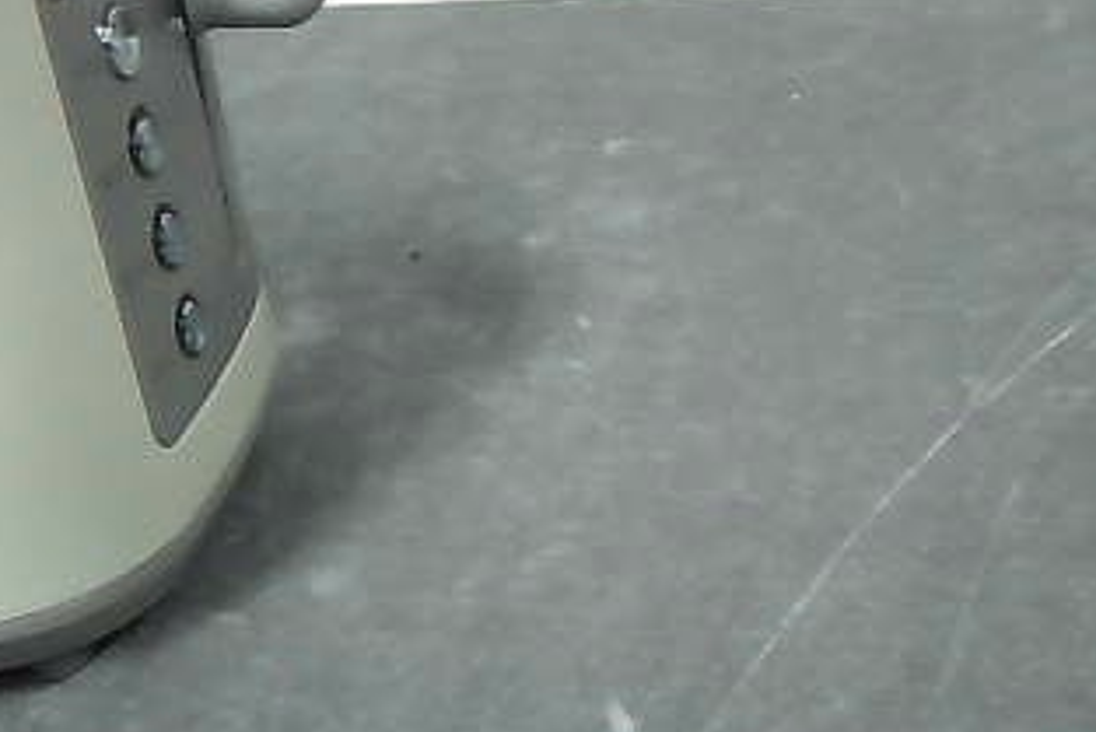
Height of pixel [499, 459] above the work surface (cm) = 0.0
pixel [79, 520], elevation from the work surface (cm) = 4.0
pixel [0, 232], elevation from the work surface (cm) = 10.3
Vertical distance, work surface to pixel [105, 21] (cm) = 12.9
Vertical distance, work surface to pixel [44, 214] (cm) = 10.3
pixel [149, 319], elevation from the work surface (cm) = 7.0
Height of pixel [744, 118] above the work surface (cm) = 0.0
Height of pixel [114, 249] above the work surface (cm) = 8.9
